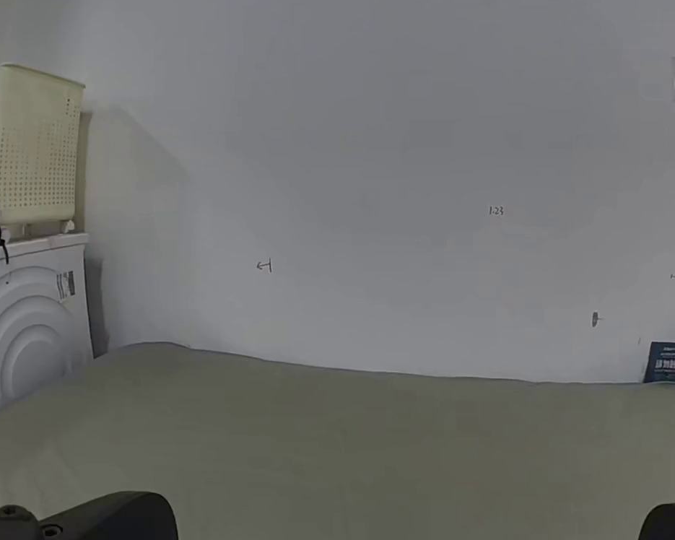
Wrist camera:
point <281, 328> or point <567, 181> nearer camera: Point <567, 181>.
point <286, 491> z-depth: 0.55m.
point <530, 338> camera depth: 1.06m.
